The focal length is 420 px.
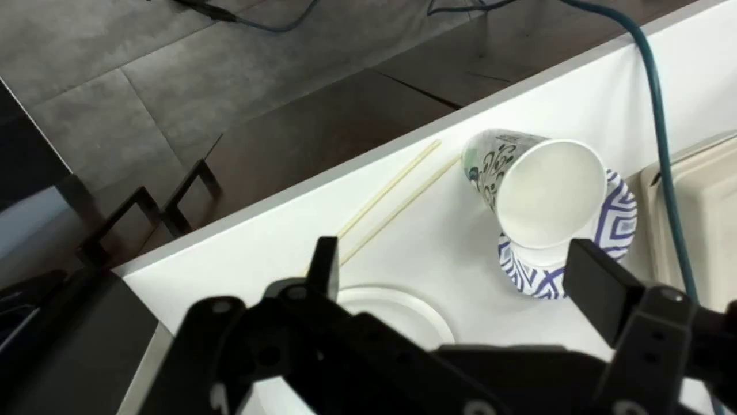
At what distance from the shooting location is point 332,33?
114.7cm

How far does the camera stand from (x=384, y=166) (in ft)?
1.326

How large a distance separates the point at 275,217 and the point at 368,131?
0.210 metres

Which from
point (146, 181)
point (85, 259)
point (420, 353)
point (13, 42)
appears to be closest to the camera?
point (420, 353)

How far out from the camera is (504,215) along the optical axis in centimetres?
32.7

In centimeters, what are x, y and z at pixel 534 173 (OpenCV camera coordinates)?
(13.7, -3.0, 35.5)

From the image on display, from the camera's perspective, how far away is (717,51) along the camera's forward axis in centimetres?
41.2

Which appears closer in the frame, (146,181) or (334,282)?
(334,282)

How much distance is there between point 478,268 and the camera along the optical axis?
46.6 centimetres

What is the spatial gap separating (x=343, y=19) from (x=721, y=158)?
96.0cm

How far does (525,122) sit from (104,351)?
0.426 meters

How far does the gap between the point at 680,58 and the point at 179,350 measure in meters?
0.496

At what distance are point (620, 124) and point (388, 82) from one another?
0.466 meters

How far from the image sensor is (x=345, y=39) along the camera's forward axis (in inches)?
45.48

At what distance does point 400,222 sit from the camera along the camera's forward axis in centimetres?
43.0

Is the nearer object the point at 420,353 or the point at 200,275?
the point at 420,353

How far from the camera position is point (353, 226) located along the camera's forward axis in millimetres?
424

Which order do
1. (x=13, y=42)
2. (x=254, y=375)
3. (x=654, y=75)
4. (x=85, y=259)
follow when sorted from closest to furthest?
(x=254, y=375) < (x=654, y=75) < (x=85, y=259) < (x=13, y=42)

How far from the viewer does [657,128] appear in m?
0.389

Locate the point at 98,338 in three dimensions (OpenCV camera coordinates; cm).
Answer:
(-22.7, 10.8, 35.2)

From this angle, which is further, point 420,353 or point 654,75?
point 654,75

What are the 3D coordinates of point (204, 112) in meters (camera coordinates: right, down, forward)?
(-0.469, -0.270, 1.189)

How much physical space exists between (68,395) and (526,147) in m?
0.377
